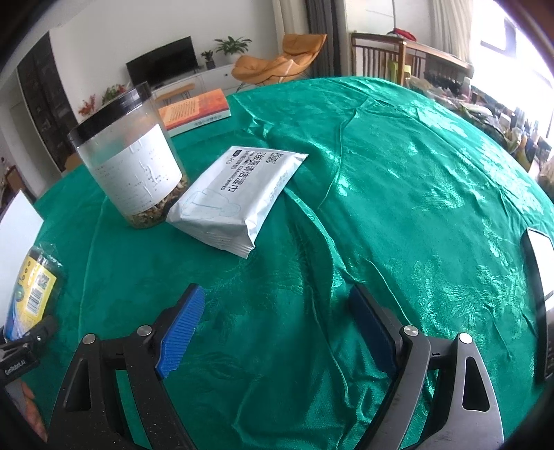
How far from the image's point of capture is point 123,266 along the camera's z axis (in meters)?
0.15

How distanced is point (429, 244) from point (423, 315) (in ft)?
0.18

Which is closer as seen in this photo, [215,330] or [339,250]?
[215,330]

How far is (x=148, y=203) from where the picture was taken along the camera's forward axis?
0.550 ft

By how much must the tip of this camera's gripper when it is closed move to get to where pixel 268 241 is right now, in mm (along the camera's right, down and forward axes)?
(-5, -28, 21)

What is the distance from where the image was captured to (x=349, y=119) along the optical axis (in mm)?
263

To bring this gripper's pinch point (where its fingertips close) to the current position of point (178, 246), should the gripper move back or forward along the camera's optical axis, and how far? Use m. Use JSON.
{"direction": "forward", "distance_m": 0.031}

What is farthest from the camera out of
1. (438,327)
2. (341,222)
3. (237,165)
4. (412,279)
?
(237,165)

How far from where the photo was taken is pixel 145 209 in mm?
169

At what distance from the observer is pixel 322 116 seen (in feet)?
0.90

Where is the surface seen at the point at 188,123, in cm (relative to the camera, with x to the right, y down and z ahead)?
(-14.1, -17.6, 30.4)

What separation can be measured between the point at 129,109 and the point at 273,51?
286.0 centimetres

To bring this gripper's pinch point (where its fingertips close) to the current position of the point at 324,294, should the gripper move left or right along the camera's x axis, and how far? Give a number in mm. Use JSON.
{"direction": "right", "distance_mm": 28}

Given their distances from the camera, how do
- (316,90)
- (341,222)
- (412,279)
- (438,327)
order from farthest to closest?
(316,90) > (341,222) > (412,279) > (438,327)

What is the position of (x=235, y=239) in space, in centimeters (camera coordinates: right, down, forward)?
(-2.5, 0.7, 13.8)

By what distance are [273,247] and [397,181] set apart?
0.431ft

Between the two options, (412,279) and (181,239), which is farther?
(181,239)

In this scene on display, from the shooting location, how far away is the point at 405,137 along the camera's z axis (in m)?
0.22

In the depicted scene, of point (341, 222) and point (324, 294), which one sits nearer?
point (324, 294)

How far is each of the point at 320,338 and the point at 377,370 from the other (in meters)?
0.04

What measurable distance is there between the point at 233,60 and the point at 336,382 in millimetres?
2906

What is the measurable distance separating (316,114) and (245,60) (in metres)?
1.98

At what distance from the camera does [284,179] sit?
16.9 centimetres

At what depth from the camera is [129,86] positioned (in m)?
1.79

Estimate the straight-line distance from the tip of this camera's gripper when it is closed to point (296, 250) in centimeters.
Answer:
2.9

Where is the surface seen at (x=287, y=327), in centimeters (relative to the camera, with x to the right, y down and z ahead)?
(0.8, 5.5, 11.0)

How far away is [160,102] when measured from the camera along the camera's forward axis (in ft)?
6.38
